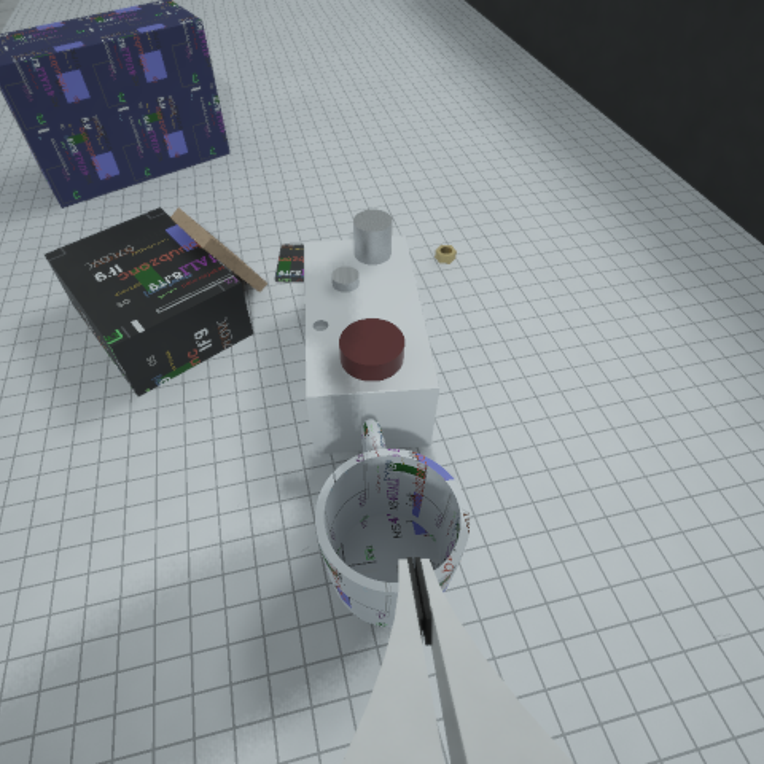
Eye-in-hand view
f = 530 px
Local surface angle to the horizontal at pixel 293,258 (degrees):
0
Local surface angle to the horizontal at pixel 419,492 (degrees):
87
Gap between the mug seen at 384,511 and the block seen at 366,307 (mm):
8
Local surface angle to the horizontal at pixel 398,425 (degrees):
90
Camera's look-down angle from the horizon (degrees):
50
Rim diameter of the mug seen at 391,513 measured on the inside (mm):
63
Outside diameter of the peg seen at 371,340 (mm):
38
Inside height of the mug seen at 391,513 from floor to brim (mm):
59
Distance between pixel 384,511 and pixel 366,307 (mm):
130
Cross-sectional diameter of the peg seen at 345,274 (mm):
19
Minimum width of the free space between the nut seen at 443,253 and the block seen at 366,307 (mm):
56
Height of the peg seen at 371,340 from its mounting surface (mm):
14
